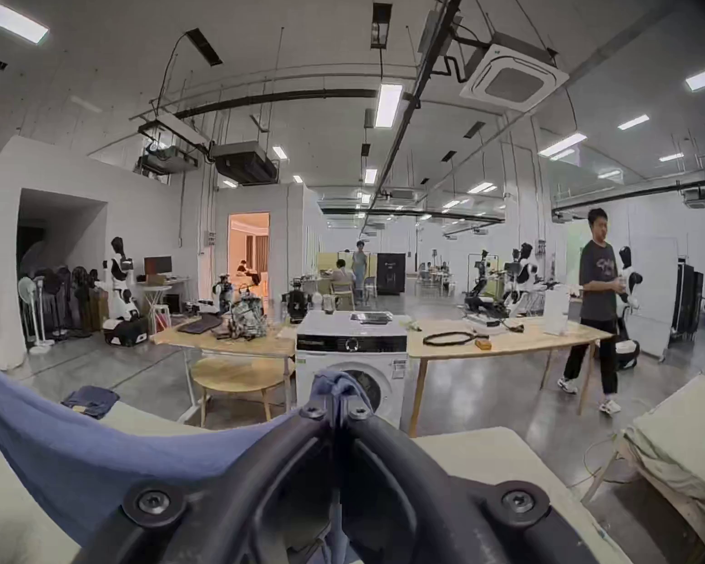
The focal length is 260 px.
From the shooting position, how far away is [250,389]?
1442 mm

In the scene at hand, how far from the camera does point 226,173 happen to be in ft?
16.55

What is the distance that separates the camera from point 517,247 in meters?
5.59

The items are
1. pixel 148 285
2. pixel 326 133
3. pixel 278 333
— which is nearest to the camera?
pixel 278 333

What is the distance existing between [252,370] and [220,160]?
4778 mm

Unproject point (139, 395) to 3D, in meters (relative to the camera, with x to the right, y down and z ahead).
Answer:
(-1.958, 1.061, 1.703)

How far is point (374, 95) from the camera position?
3.22 meters

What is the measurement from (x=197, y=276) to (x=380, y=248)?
5487mm

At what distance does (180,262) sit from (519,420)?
6812 mm

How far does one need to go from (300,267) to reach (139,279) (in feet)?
12.37

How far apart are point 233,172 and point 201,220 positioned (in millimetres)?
1447

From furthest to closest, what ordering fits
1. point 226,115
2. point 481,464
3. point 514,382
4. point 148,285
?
point 226,115, point 148,285, point 514,382, point 481,464

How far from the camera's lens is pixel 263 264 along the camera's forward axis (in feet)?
20.76

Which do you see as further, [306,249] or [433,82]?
[306,249]

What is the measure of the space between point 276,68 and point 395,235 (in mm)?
5900

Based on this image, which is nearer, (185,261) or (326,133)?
(185,261)

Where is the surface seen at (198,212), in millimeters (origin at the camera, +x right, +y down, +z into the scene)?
(-3671, -1684, 5327)

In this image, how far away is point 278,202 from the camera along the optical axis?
609.7 centimetres

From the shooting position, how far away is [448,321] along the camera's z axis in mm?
1955

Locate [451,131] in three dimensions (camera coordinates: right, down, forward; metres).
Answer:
(3.159, -4.662, 6.859)

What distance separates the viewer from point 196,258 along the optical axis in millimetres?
5363

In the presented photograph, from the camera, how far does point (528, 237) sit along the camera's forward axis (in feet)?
17.71

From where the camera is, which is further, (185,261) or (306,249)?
(306,249)
